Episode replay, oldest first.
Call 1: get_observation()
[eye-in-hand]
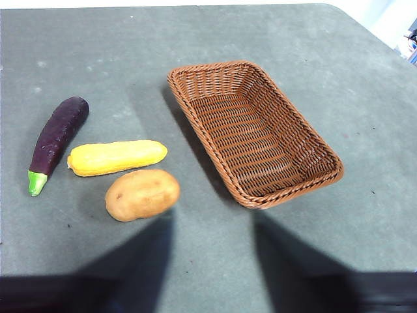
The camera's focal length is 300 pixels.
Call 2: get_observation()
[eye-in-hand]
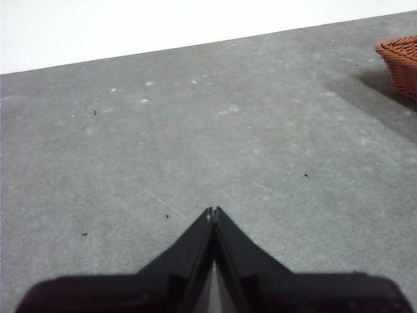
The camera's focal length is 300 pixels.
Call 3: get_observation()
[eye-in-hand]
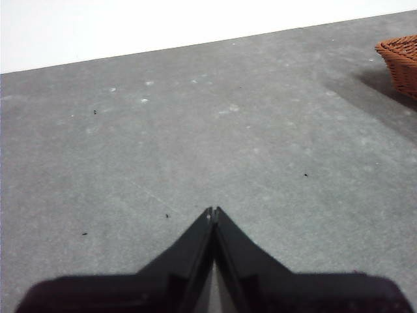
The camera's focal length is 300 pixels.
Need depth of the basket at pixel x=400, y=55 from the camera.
Roughly 38.9 cm
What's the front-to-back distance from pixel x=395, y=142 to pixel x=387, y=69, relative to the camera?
Roughly 16.8 cm
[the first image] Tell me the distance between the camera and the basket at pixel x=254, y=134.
Roughly 52.8 cm
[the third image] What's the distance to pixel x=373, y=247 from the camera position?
Roughly 23.0 cm
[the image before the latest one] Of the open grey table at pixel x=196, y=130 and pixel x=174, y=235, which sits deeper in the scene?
The open grey table at pixel x=196, y=130
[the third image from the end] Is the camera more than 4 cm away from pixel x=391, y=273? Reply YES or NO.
YES
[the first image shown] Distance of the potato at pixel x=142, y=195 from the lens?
Roughly 35.6 cm
